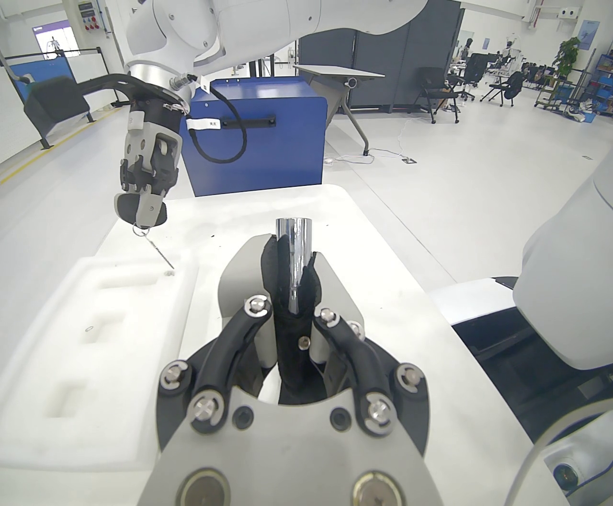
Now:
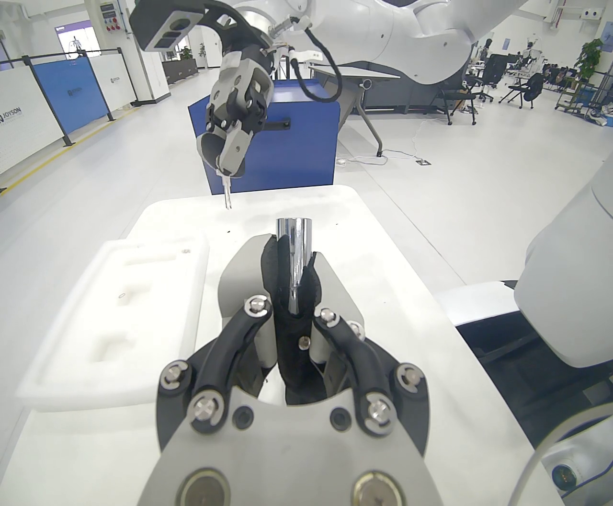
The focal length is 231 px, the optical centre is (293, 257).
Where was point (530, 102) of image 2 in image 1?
[511, 100]
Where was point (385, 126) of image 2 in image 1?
[371, 125]
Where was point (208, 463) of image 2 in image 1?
on the gripper
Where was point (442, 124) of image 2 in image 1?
[426, 123]
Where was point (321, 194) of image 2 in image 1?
[310, 194]
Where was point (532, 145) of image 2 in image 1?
[513, 142]
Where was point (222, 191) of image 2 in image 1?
[206, 193]
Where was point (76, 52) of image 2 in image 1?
[54, 53]
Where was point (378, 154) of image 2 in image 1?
[365, 153]
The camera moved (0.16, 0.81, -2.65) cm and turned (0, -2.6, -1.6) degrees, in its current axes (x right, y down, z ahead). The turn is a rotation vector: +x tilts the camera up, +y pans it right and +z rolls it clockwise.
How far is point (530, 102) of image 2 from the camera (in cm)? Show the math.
Same point in image 1: (511, 100)
Lens distortion: too large to triangulate
Depth: about 429.6 cm
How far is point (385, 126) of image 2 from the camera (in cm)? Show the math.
Same point in image 1: (371, 125)
Lens distortion: small
With the camera's turn undone = (371, 125) rotated by (0, 2.6, 1.6) degrees = (387, 125)
Disparity in x = 387 - 385 = 2 px, too small to triangulate
Depth: about 329.3 cm
